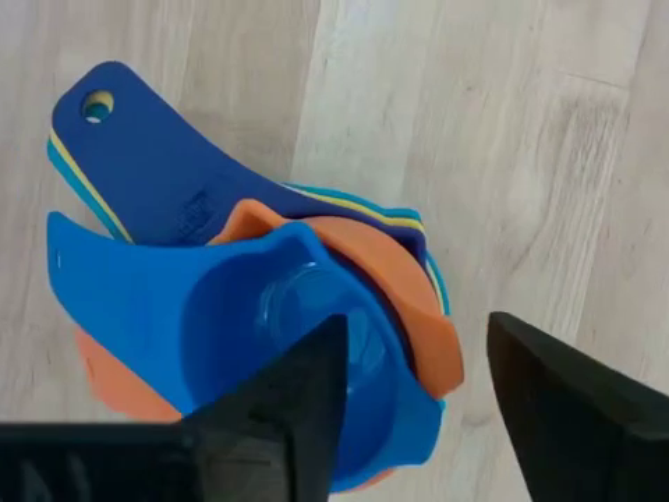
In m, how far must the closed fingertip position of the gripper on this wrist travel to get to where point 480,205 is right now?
0.099

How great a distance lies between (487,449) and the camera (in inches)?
7.76

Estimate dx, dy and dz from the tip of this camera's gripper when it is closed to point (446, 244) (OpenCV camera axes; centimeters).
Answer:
(2.8, -2.2, 8.2)

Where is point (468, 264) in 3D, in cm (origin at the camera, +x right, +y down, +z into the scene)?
(5.8, 0.6, 19.1)

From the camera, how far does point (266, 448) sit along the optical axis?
5.1 centimetres

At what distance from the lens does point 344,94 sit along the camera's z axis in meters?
0.183

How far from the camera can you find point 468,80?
0.185m

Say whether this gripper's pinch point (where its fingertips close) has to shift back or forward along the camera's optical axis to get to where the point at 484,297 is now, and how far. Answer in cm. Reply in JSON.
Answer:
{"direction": "forward", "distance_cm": 8.4}

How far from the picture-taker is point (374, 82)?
0.601 ft

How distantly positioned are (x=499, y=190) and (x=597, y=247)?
0.172 ft

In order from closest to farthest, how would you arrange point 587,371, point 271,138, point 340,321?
point 587,371
point 340,321
point 271,138

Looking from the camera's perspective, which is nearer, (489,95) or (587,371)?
(587,371)

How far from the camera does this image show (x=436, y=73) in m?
0.184

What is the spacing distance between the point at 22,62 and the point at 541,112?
0.203m

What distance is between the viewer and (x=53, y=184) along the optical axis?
0.595ft

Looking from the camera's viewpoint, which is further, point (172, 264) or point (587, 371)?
point (172, 264)

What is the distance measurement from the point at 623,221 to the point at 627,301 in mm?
37

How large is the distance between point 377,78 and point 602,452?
0.522 feet

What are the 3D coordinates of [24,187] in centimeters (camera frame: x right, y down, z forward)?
(-11.7, -2.4, 18.1)

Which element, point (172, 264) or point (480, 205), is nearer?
point (172, 264)

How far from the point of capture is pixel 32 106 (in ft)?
0.586

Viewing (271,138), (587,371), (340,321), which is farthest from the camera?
(271,138)

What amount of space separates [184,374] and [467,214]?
128 millimetres

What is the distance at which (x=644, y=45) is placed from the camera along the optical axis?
0.612 feet

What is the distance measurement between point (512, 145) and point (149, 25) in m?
0.151

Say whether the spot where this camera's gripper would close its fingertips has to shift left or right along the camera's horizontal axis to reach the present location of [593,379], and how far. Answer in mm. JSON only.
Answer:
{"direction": "right", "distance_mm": 21}

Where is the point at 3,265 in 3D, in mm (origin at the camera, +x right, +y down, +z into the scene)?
(-125, 6, 183)
